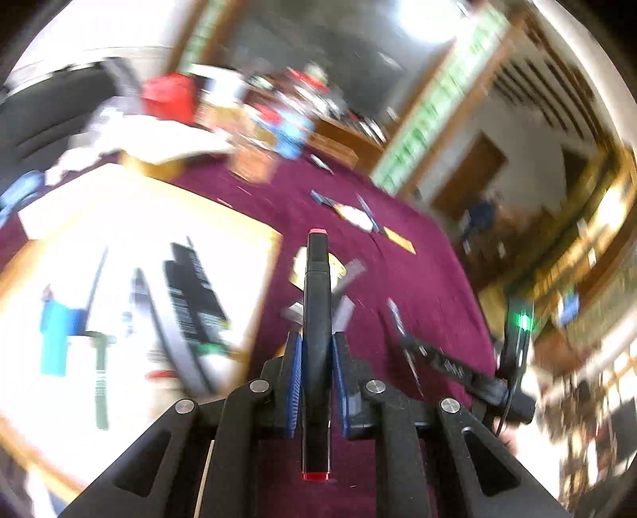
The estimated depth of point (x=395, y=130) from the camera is 1102 mm.
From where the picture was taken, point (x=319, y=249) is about 153 mm away.
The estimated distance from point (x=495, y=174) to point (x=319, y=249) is 5406 mm.
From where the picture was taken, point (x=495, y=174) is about 3630 mm away.
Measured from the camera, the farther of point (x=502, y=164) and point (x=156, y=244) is point (x=502, y=164).
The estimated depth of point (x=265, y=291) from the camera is 274 mm.
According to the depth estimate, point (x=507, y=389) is 147 mm from the camera.
